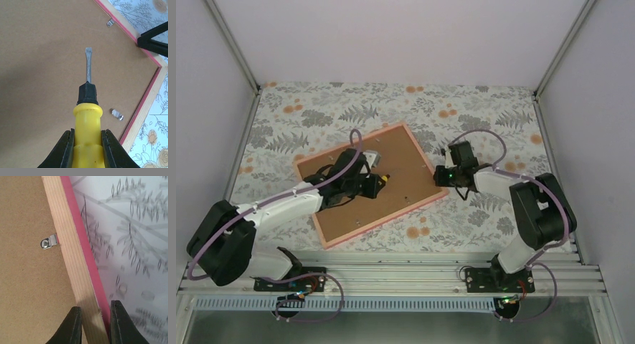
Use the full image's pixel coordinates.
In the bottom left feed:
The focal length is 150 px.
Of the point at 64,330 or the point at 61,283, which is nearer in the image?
the point at 64,330

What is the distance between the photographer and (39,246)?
126mm

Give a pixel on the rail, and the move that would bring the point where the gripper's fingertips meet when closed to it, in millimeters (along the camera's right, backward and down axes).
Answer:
(69, 242), offset (-13, -7, -47)

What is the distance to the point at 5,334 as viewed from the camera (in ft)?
0.459

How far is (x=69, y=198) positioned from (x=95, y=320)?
86 millimetres

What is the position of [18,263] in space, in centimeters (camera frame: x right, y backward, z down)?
(-5.8, -13.5, 0.3)

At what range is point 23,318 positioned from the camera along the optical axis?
132 mm

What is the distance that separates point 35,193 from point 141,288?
0.114 m

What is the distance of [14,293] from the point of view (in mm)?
136

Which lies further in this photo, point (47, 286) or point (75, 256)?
point (47, 286)

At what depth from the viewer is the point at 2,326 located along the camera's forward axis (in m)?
0.141

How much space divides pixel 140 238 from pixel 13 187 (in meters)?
0.121

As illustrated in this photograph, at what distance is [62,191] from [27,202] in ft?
0.142

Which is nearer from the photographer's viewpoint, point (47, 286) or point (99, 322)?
point (99, 322)

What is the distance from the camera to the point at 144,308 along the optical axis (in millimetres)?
97

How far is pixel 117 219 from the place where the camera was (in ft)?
0.350

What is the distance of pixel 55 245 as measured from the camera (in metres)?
0.120

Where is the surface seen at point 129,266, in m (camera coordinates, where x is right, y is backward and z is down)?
(0.031, -0.102, 0.004)
